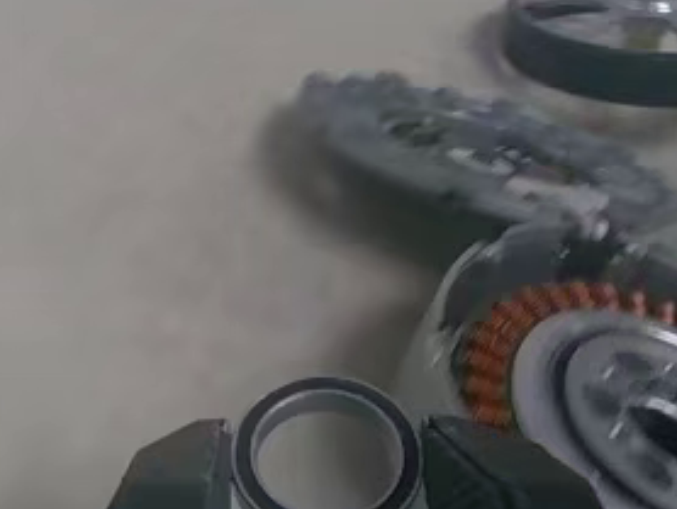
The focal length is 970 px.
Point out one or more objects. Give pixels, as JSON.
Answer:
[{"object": "small dark-rimmed ring", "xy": [334, 466]}]

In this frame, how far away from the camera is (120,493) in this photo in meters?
0.079

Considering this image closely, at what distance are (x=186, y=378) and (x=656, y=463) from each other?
0.064m

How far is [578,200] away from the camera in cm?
16.8

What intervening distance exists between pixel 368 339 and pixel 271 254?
0.024 metres

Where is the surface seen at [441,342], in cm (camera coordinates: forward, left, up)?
(12.8, -1.3, -1.2)

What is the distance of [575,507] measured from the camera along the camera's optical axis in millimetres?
72

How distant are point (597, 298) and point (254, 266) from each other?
55 millimetres

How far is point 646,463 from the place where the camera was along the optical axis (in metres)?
0.128

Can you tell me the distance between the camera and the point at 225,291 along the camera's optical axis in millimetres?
157

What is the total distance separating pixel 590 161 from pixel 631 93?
2.7 cm

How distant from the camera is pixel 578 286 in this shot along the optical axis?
0.158 metres

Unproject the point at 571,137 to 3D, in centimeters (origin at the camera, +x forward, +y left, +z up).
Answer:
(21.6, -4.9, 2.4)

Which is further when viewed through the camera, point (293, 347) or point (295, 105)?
point (295, 105)

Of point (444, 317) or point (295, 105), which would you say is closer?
point (444, 317)

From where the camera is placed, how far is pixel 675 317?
0.163m

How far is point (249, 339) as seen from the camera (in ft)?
0.486
